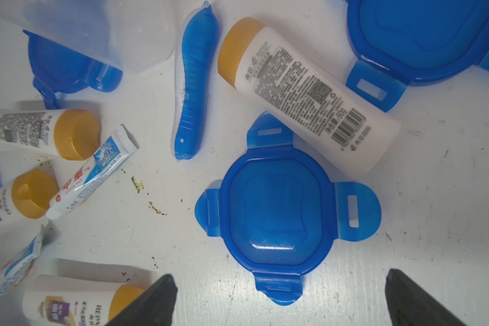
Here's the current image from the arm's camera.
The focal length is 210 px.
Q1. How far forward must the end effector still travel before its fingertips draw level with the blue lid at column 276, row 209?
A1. 5.0 cm.

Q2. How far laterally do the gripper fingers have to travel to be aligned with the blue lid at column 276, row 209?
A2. Right 0.5 cm.

